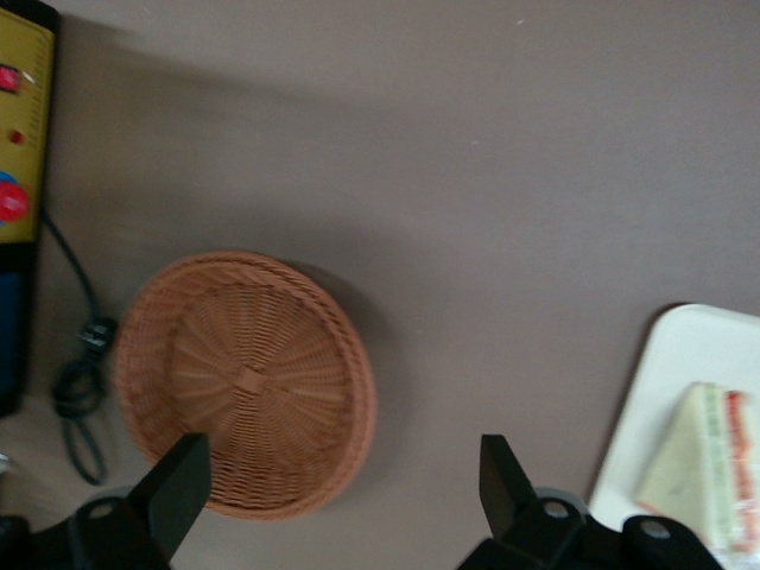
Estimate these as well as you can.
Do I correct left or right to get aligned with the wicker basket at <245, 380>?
left
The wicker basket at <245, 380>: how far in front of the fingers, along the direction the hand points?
approx. 13.4 in
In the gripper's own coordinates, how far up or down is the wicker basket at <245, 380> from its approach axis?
4.1 in down
